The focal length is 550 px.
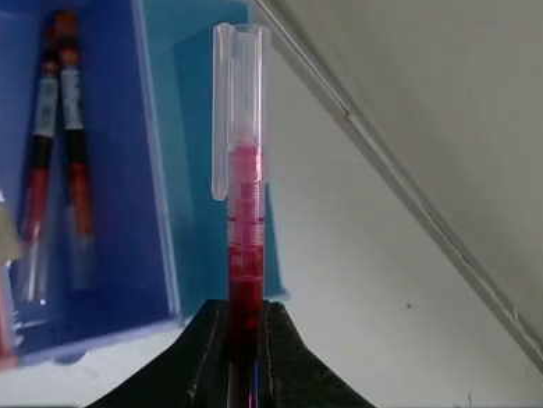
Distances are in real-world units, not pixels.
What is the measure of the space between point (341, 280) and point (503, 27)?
22.7 centimetres

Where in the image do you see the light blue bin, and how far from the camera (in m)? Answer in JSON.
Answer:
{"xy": [183, 91], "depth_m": 0.346}

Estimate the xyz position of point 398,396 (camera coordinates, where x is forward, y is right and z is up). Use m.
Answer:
(0.497, 0.119, -0.180)

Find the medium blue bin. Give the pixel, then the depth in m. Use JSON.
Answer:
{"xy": [117, 119], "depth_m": 0.266}

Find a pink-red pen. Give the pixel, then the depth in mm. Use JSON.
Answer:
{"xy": [242, 230], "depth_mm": 137}

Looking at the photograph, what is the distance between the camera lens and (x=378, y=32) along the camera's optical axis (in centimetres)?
45.9

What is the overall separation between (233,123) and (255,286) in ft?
0.134

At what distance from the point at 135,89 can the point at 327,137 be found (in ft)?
0.778

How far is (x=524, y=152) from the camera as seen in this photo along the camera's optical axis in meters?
0.496

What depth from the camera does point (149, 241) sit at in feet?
0.830

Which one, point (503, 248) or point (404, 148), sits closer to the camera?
point (404, 148)

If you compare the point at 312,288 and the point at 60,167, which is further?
the point at 312,288

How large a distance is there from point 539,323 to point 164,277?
0.673 metres

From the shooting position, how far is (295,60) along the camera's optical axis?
0.455m

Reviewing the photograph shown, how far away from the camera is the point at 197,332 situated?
0.374ft

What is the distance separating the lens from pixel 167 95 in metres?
0.344

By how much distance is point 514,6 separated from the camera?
15.46 inches

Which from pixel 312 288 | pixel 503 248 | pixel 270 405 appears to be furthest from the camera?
pixel 503 248

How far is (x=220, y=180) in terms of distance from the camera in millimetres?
140

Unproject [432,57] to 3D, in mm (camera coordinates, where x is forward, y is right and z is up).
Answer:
(455, 131, 118)
